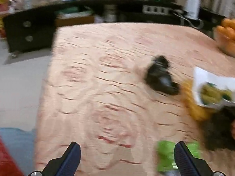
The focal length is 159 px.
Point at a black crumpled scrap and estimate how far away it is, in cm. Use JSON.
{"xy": [161, 76], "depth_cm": 26.7}
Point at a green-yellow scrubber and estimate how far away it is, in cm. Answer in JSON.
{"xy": [213, 93], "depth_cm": 22.2}
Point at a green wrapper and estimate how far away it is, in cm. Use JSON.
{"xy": [166, 157], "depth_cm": 17.2}
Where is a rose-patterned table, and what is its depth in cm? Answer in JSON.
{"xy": [105, 78], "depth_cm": 30.4}
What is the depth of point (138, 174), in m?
0.169
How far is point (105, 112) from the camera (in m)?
0.236
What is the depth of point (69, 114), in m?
0.228
